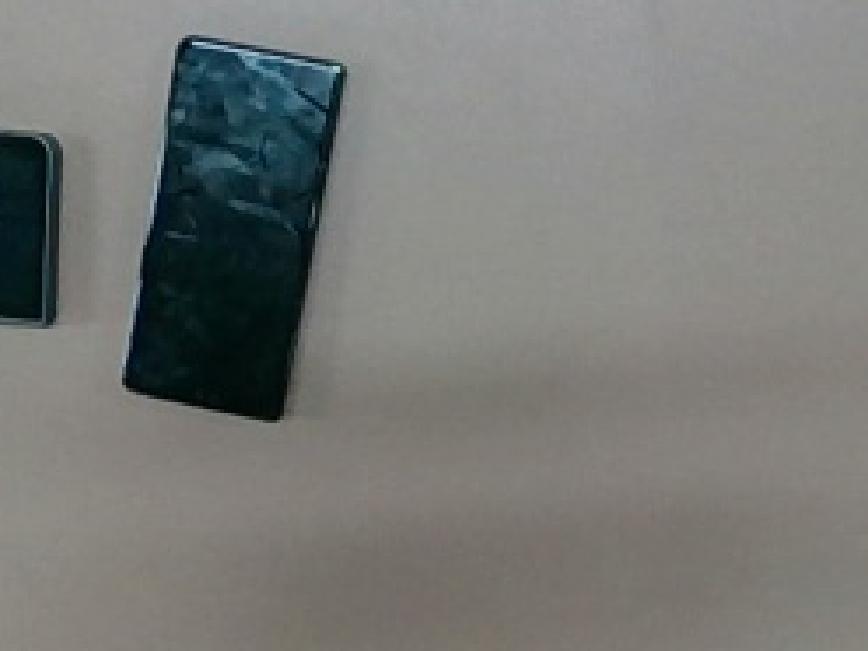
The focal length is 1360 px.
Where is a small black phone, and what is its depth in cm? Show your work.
Location: (250, 113)
Opposite edges: (199, 404), (263, 50)
Size in the image = √((263 − 199)² + (404 − 50)²) = 360 px
True size ≈ 15.5 cm
Depth = focal length × true size ÷ size in the image = 1360 × 15.5 ÷ 360 = 58.6 cm
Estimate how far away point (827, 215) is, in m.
0.574
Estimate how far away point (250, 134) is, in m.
0.572
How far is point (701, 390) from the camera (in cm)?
58.7
